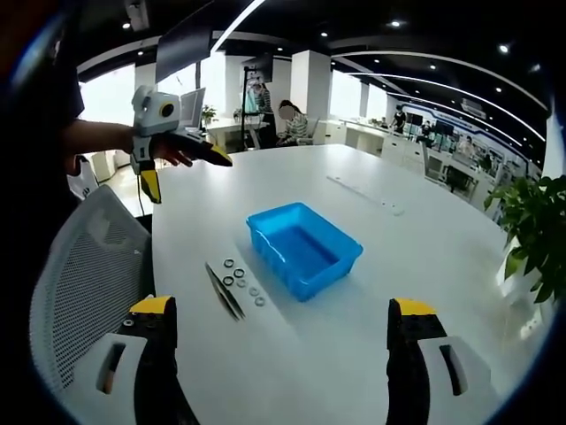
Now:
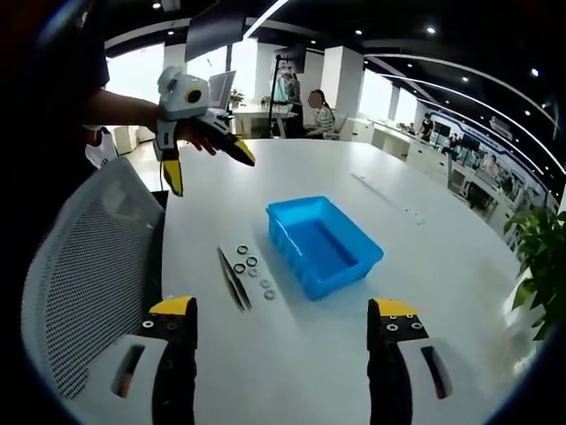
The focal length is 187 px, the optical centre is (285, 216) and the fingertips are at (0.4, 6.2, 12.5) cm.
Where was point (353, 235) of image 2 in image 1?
[332, 236]
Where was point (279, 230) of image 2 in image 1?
[261, 240]
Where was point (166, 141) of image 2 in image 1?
[142, 154]
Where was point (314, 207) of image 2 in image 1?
[292, 214]
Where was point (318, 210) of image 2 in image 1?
[297, 216]
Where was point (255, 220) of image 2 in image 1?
[237, 233]
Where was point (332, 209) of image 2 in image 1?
[310, 213]
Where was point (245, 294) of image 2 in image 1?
[236, 304]
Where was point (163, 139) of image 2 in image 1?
[139, 153]
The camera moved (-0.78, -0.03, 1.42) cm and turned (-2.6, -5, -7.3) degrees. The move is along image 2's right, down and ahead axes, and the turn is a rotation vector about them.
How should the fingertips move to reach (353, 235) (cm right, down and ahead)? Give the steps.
In image 1: (332, 236)
Lens distortion: small
With the camera's turn undone = (332, 236) rotated by (2.6, 5, 7.3) degrees = (347, 235)
Parallax in x = 347 − 353 = -6 px, too small to triangulate
Depth ≈ 29.3 cm
Right of the camera ≈ 11.2 cm
Down from the camera ≈ 3.2 cm
From the fingertips = (right, down, depth) − fingertips = (11.2, 3.2, 29.3) − (0.4, 6.2, 12.5) = (10.8, -3.0, 16.8) cm
Is that point where the fingertips would close? no
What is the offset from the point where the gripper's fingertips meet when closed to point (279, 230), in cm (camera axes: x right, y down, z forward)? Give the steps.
In image 1: (261, 240)
Lens distortion: small
With the camera's turn undone = (261, 240) rotated by (2.6, 5, 7.3) degrees = (275, 229)
Parallax in x = 275 − 279 = -4 px, too small to triangulate
Depth ≈ 28.0 cm
Right of the camera = (x − centre x) × depth ÷ focal length = (279 − 285) × 28.0 ÷ 187 = -0.9 cm
Down from the camera = (y − centre y) × depth ÷ focal length = (230 − 216) × 28.0 ÷ 187 = 2.1 cm
From the fingertips = (right, down, depth) − fingertips = (-0.9, 2.1, 28.0) − (0.4, 6.2, 12.5) = (-1.3, -4.1, 15.5) cm
Is that point where the fingertips would close? no
